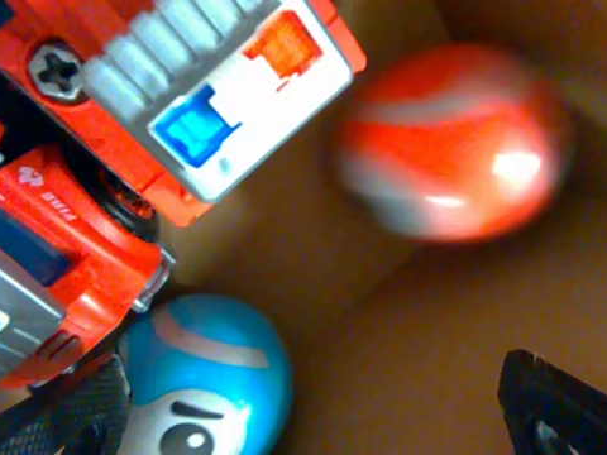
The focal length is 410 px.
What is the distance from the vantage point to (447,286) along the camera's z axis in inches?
5.88

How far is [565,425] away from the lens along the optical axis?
0.070 metres

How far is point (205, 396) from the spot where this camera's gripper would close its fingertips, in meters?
0.037

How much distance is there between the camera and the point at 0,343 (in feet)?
0.239

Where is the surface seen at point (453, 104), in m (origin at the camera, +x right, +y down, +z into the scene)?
(0.041, -0.033, 0.110)

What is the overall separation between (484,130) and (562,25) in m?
0.032

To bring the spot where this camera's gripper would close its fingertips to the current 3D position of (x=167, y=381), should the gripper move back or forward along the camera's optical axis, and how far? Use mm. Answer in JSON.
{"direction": "forward", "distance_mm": 18}

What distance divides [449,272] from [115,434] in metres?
0.119

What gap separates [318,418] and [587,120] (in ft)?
0.423

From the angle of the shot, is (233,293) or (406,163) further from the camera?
(233,293)

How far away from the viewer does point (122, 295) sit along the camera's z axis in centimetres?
9.9

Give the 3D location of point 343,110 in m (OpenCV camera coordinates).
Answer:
(0.014, -0.041, 0.142)

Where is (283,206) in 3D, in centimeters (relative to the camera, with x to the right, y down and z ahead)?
(-0.7, -0.8, 15.1)

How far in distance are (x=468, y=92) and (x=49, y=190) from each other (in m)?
0.105

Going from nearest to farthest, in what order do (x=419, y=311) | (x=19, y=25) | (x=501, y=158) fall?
(x=19, y=25) → (x=501, y=158) → (x=419, y=311)

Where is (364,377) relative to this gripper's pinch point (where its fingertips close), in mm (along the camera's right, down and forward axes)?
(19, 19, 50)

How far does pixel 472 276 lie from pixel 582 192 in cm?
4.6

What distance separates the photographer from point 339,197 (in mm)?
155

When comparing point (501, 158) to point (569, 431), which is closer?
point (569, 431)

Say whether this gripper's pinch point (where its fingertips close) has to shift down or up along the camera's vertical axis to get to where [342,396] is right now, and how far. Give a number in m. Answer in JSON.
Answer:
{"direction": "down", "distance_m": 0.026}

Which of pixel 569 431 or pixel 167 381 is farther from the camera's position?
pixel 167 381

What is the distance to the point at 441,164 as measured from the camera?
110mm

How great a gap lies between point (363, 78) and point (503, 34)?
0.045m

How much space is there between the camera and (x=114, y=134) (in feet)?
0.254

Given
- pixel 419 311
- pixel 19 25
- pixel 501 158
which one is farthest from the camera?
pixel 419 311

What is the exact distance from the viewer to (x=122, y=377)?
0.310ft

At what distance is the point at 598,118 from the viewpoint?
0.110 meters
